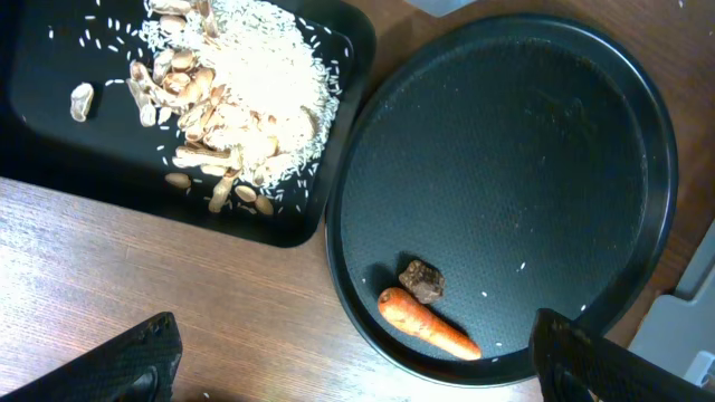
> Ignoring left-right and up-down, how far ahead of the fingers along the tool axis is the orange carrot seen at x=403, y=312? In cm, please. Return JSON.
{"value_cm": 18.7}
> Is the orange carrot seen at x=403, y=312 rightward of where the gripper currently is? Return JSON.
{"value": true}
